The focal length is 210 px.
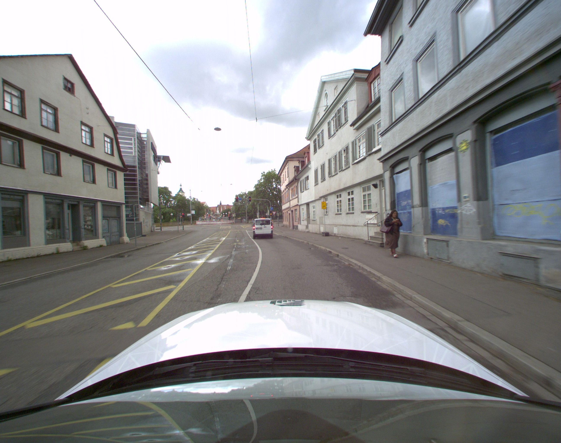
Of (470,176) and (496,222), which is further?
(470,176)

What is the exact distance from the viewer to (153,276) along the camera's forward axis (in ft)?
20.6

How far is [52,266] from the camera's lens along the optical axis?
8871 mm

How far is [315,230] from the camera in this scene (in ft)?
72.6

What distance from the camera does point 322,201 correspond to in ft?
66.5

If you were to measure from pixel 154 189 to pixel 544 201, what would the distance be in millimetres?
40858

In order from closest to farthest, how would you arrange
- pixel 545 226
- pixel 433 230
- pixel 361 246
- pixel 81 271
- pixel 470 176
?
pixel 545 226 → pixel 470 176 → pixel 433 230 → pixel 81 271 → pixel 361 246

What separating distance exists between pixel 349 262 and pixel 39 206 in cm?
1701

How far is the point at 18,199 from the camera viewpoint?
11.0m

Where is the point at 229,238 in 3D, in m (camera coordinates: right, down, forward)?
(-5.32, 1.79, 20.35)

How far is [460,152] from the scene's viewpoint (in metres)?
5.10

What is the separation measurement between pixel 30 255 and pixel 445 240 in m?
18.9

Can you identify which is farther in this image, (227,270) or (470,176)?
(227,270)

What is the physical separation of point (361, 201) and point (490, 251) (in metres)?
9.23

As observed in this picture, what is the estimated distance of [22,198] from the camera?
11181mm

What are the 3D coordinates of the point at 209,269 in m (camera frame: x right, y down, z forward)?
(-2.47, 1.62, 6.96)

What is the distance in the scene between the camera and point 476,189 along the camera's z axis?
474 cm

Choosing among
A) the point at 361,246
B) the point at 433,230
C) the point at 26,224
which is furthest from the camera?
the point at 26,224

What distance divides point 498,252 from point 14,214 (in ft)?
64.0

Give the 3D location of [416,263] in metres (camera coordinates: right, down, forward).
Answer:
(3.82, 1.23, 6.04)

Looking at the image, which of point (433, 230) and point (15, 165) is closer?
point (433, 230)

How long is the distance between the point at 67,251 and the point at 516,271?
20313mm

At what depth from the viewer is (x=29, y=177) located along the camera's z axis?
11539 millimetres
